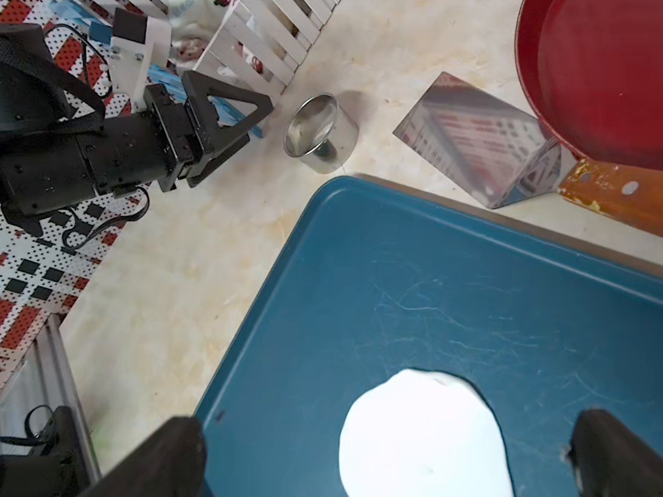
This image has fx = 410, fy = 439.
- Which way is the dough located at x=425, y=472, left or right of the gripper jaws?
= right
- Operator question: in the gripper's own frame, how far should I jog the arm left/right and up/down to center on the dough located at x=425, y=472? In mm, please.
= right by 25, then down by 141
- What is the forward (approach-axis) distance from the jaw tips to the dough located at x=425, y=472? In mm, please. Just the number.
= 86
